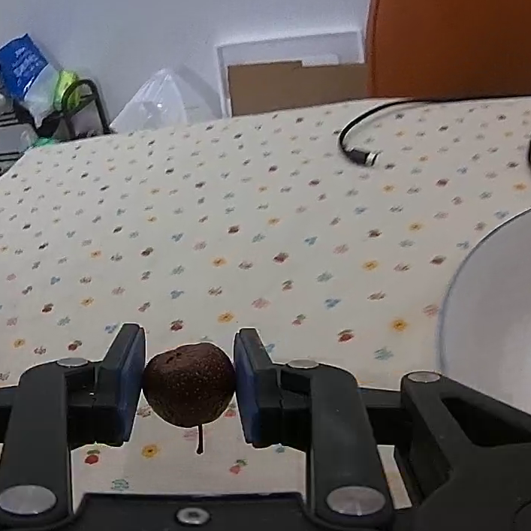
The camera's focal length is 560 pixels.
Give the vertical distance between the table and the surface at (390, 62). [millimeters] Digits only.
26
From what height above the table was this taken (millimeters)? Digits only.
183
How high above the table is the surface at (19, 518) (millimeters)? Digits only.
134
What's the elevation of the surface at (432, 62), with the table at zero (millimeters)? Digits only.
16
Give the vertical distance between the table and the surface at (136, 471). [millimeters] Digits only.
0
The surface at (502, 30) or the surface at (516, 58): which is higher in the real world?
surface at (502, 30)
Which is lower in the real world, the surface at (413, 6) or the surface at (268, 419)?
surface at (413, 6)
